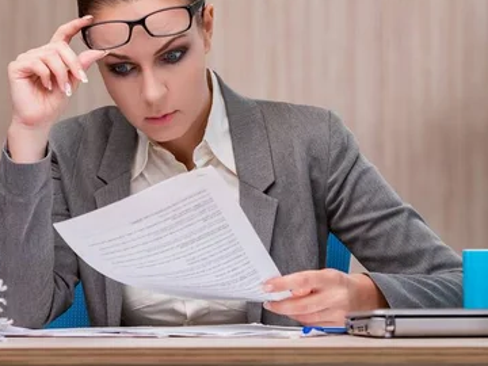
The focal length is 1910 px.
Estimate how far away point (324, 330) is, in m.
2.308
